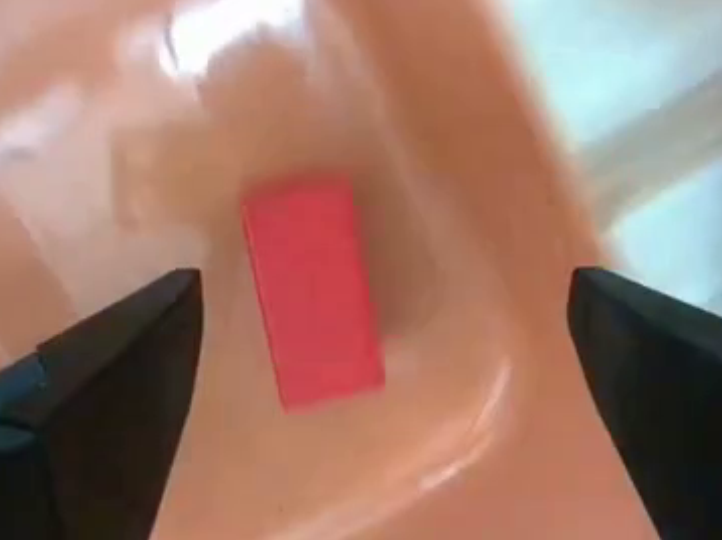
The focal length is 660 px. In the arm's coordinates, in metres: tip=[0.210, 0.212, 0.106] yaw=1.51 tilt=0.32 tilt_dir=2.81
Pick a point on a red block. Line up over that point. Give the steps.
Red block: at (311, 293)
Where the gripper would land: (343, 248)
Offset right in the image: about -0.009 m
Offset up in the image: about -0.013 m
Image right, in the arm's axes = (cos(yaw), sin(yaw)) = (cos(1.51), sin(1.51)) = (0.061, 0.998)
Image up, in the arm's axes = (-sin(yaw), cos(yaw)) = (-0.998, 0.061)
Move = offset right * image right + offset up * image up = -0.009 * (0.061, 0.998) + (-0.013) * (-0.998, 0.061) = (0.012, -0.010) m
Target = tip + move = (0.210, 0.212) + (0.012, -0.010) = (0.222, 0.202) m
Distance to move = sqrt(0.012^2 + (-0.010)^2) = 0.016 m
Already lined up (within 0.02 m)? 0.016 < 0.02, so yes
